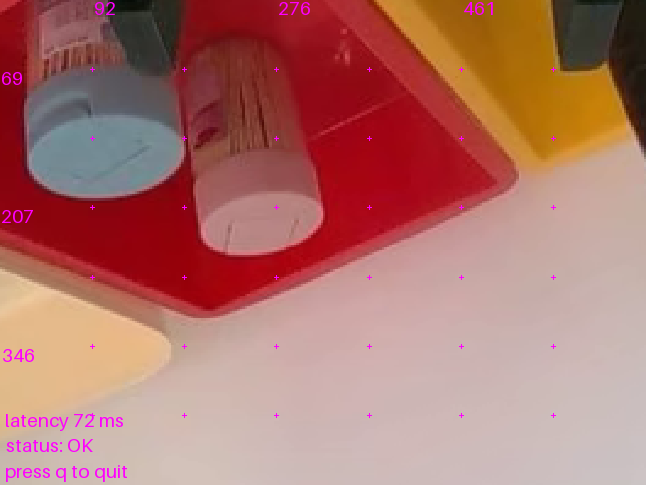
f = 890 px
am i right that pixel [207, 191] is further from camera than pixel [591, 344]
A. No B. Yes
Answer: A
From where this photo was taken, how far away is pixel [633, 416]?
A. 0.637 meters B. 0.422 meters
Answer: B
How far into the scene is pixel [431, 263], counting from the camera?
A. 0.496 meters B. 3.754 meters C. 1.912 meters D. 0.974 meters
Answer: A
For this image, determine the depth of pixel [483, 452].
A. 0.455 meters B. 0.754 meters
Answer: A
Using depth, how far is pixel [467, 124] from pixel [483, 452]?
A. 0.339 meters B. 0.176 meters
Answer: B
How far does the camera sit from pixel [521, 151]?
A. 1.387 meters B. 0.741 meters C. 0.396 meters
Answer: C
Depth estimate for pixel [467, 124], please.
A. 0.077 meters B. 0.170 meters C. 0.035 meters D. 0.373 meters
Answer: D
